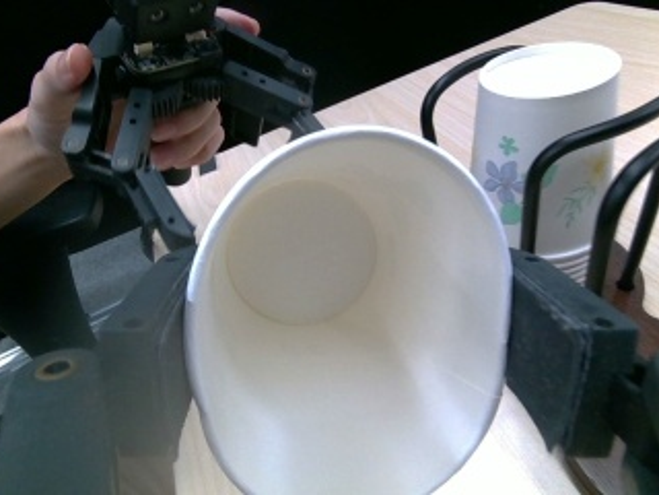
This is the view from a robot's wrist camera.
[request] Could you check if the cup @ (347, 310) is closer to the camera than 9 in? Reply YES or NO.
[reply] YES
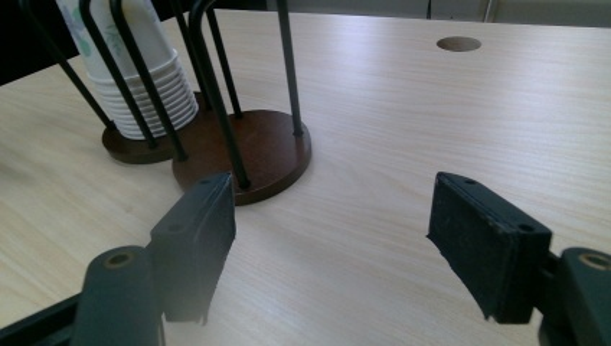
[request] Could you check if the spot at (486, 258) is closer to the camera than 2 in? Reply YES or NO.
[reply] NO
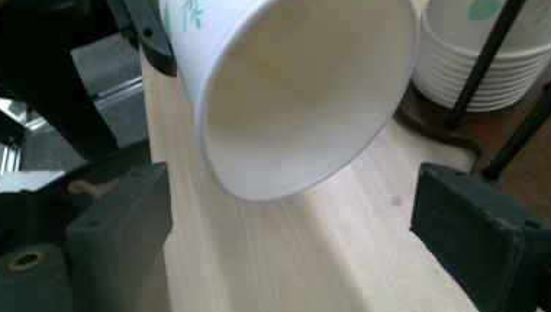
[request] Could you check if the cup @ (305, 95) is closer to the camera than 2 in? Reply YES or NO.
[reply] NO
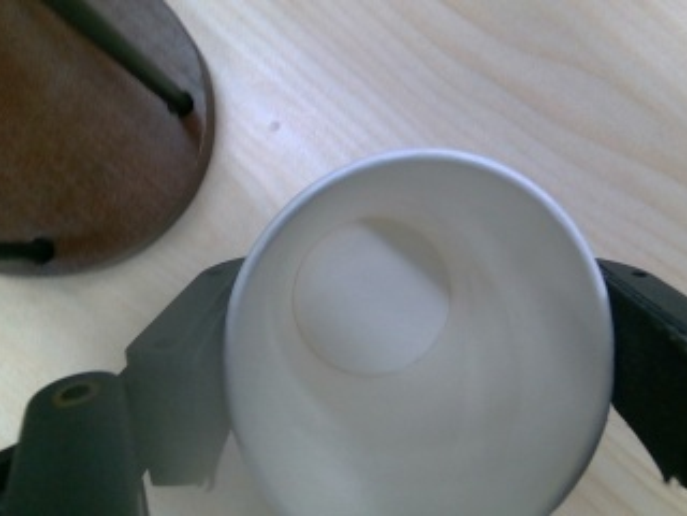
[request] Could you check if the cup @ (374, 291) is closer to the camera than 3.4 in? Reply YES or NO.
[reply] NO
